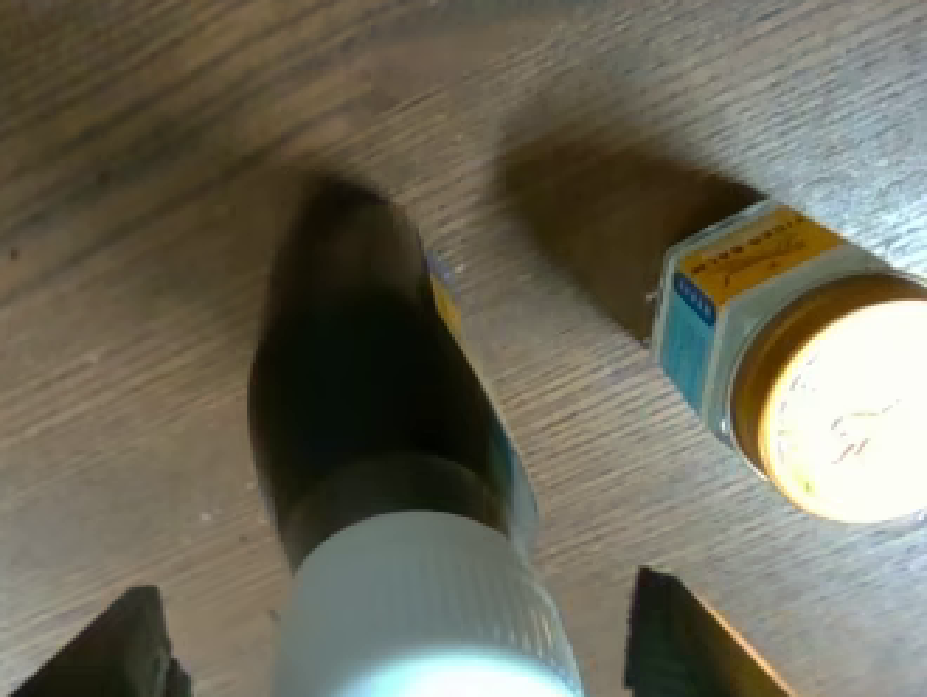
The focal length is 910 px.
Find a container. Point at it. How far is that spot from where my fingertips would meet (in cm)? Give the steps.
Where the fingertips would meet: pixel (360, 638), depth ≈ 9.5 cm
Container: pixel (824, 358), depth ≈ 13.4 cm
Ahead = object depth - fingertip depth = 13.4 - 9.5 = 3.9 cm
Right of the fingertips ≈ 6.8 cm
Down from the fingertips ≈ -2.7 cm
Total distance = sqrt(ahead^2 + right^2 + down^2) = sqrt(3.9^2 + 6.8^2 + (-2.7)^2) = 8.3 cm
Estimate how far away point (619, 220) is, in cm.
17.9
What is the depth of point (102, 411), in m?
0.191
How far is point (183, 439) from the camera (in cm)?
19.4
